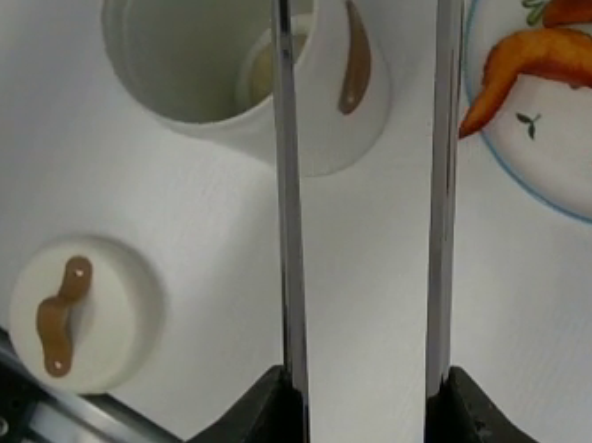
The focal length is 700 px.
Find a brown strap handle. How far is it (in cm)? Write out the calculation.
Location: (54, 312)
Endpoints: (46, 371), (73, 257)
Size in pixels = sqrt((73 - 46)^2 + (371 - 257)^2) = 117 px
Actual size ≈ 7.8 cm
Distance = focal length * actual size / size in pixels = 700 * 7.8 / 117 = 46.7 cm
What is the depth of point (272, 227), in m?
0.456
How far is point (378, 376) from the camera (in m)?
0.443
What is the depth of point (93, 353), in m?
0.458
